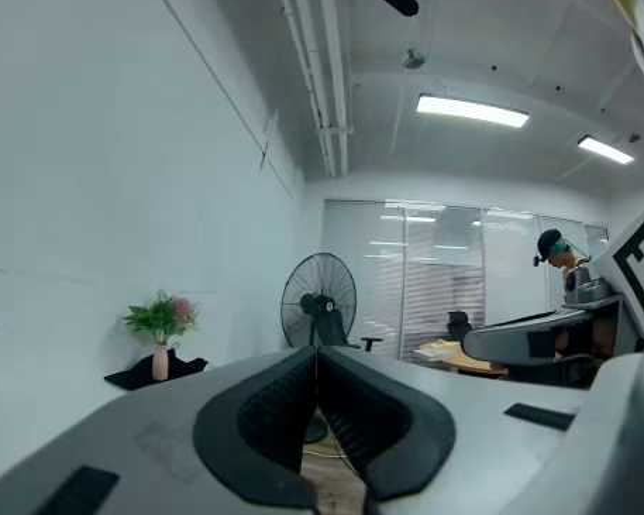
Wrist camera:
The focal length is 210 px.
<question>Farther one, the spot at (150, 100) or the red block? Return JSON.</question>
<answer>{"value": null}</answer>
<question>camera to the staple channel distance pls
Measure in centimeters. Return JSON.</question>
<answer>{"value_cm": null}</answer>
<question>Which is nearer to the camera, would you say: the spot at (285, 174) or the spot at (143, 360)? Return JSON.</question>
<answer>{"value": "spot at (143, 360)"}</answer>
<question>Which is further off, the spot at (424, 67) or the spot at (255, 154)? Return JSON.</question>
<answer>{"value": "spot at (424, 67)"}</answer>
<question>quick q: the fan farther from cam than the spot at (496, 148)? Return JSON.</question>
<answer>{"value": false}</answer>
